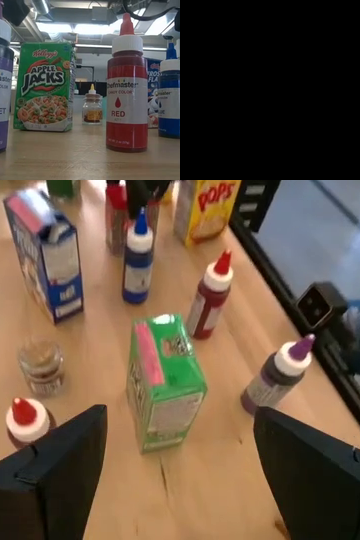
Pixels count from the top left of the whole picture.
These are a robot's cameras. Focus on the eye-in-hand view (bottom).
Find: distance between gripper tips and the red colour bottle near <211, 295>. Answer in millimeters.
The red colour bottle near <211, 295> lies roughly 250 mm from the fingertips.
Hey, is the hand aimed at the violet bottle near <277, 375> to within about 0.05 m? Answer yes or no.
no
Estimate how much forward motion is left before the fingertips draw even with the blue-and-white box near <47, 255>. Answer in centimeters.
To be level with the blue-and-white box near <47, 255>, the gripper must still advance 21.7 cm.
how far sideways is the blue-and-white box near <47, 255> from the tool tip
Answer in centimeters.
In the left-right direction, the blue-and-white box near <47, 255> is displaced from the claw by 10.6 cm to the left.
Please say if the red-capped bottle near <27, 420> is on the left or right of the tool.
From the hand's current position, the red-capped bottle near <27, 420> is to the left.
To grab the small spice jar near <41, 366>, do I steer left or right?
Measured against the claw, the small spice jar near <41, 366> lies left.
